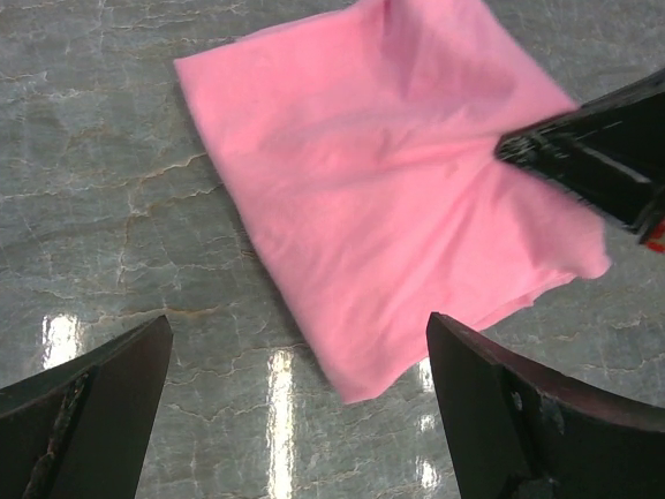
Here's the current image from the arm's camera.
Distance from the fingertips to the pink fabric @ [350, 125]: 6.4 inches.
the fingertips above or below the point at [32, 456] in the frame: Above.
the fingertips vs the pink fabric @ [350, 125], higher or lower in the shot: Lower.
